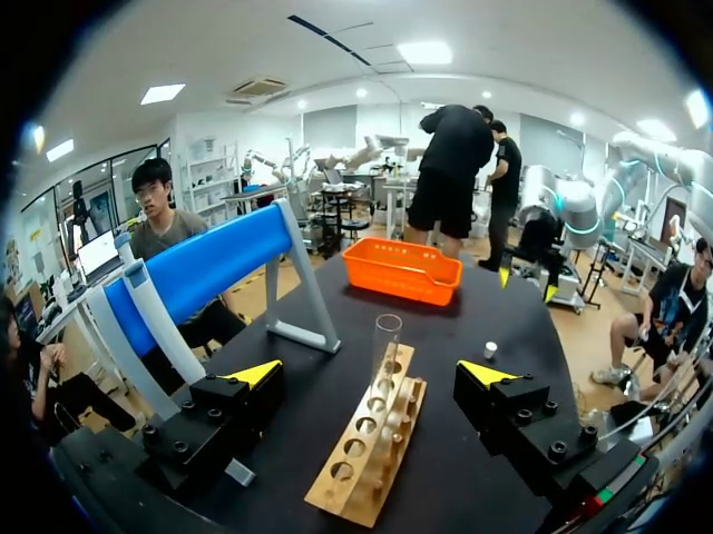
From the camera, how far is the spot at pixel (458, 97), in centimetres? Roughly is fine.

Approximately 332 centimetres.

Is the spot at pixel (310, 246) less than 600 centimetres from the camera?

Yes.

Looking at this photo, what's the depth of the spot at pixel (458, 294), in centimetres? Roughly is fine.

Roughly 59 centimetres.

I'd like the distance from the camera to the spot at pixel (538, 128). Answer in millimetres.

Roughly 3222 millimetres from the viewpoint.

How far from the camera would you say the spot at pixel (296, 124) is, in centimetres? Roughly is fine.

The depth is 530 centimetres.

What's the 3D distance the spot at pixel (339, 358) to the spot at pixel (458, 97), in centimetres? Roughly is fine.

Around 500 centimetres.

